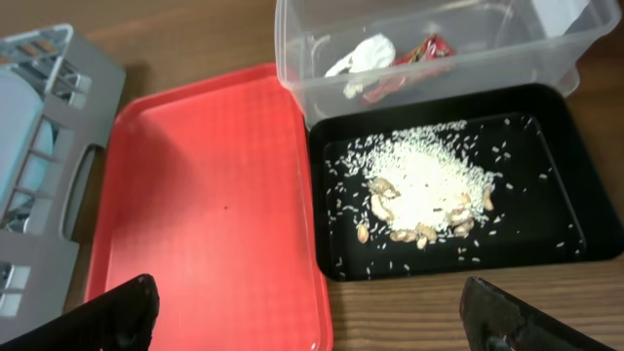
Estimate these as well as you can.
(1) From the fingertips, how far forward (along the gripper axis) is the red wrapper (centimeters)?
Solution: 36.4 centimetres
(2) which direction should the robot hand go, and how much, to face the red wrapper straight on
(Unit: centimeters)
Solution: right 15.9 centimetres, up 5.0 centimetres
